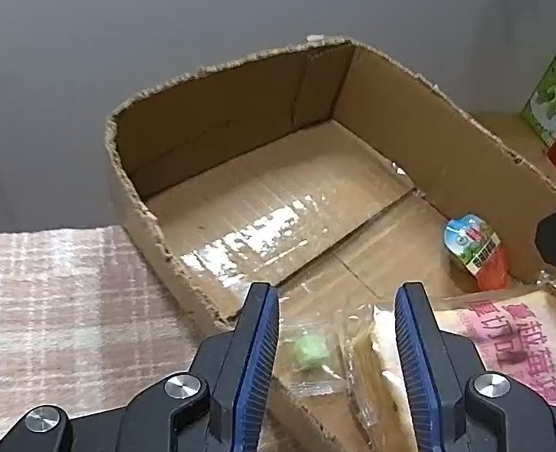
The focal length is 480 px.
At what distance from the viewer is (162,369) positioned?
18.8cm

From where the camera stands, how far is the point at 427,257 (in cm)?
24.5

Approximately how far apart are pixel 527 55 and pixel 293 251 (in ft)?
2.295

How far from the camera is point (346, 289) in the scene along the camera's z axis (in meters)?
0.224

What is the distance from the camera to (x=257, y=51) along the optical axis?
0.591 meters

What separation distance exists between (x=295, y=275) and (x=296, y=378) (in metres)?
0.052

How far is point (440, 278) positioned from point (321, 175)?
0.088 metres

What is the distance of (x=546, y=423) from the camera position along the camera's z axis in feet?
0.206

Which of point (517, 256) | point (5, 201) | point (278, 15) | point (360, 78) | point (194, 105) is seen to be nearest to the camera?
point (194, 105)

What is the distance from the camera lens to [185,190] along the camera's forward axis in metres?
0.242

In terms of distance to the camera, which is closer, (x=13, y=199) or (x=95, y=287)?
(x=95, y=287)

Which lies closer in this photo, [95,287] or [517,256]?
[95,287]

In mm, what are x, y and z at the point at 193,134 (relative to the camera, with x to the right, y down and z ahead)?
(-42, -45, 230)

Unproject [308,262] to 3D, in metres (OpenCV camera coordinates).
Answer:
(0.014, 0.018, 0.227)

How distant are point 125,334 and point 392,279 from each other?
0.130 metres

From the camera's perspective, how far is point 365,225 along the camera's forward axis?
25.0 centimetres

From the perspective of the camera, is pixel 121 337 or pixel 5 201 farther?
pixel 5 201

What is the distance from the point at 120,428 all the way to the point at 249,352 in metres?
0.032

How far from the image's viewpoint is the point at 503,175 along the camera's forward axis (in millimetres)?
229

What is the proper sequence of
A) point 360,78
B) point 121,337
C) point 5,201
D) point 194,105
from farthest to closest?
point 5,201
point 360,78
point 194,105
point 121,337

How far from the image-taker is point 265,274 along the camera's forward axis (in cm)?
21.8

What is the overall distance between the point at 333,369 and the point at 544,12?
2.373 feet

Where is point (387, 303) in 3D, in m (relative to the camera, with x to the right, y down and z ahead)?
(0.052, 0.038, 0.222)
